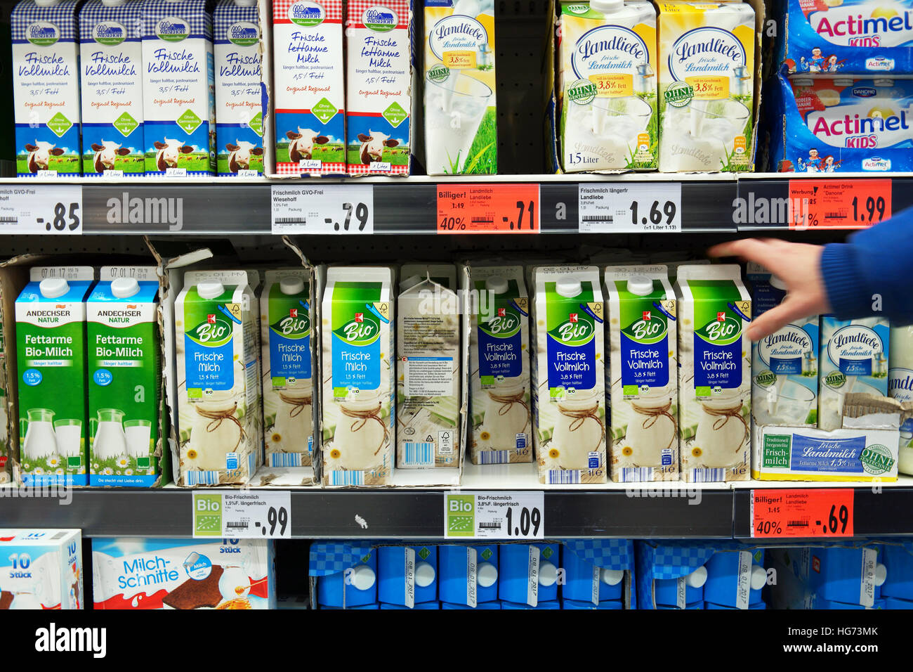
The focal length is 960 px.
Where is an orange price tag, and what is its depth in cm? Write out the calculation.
Position in the image: (802, 513)
Edge pixels: (751, 514), (852, 511)
Span in pixels = √((852 − 751)² + (514 − 511)²) = 101 px
True span ≈ 10.3 cm
Depth = focal length × true span ÷ span in pixels = 960 × 10.3 ÷ 101 = 97.9 cm
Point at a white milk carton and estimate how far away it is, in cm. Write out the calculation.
Position in the image: (357, 376)
Edge pixels: (357, 483), (359, 266)
Span in pixels = √((359 − 357)² + (483 − 266)²) = 217 px
True span ≈ 22.6 cm
Depth = focal length × true span ÷ span in pixels = 960 × 22.6 ÷ 217 = 100.0 cm
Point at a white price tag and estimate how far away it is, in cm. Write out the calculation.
Position in the image: (323, 209)
Edge pixels: (272, 209), (373, 209)
Span in pixels = 373 − 272 = 101 px
True span ≈ 10.1 cm
Depth = focal length × true span ÷ span in pixels = 960 × 10.1 ÷ 101 = 96.0 cm
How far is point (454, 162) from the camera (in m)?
0.98
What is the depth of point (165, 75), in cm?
99.7
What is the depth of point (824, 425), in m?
1.03
